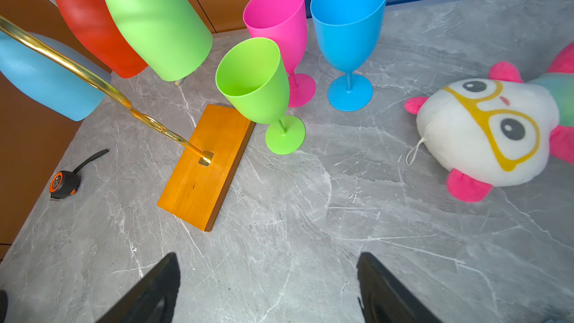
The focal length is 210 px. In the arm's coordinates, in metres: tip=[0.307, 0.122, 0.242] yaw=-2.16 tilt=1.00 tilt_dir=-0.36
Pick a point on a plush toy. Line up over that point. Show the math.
Plush toy: pixel (492, 126)
Where the gripper would land: (324, 263)
Gap right in the image ~ 0.191 m
Gap up in the image ~ 0.113 m
Image right, in the arm's axes = (cos(yaw), sin(yaw)) = (cos(-2.16), sin(-2.16)) = (-0.556, -0.831)
Image up, in the arm's axes = (-sin(yaw), cos(yaw)) = (0.831, -0.556)
Move = gap right * image right + gap up * image up = 0.191 * (-0.556, -0.831) + 0.113 * (0.831, -0.556) = (-0.012, -0.222) m
New position = tip + move = (0.307, 0.122) + (-0.012, -0.222) = (0.295, -0.100) m
Length of the move = sqrt((-0.012)**2 + (-0.222)**2) = 0.222 m
Lined up before moving (within 0.02 m)? 0.222 >= 0.02, so no
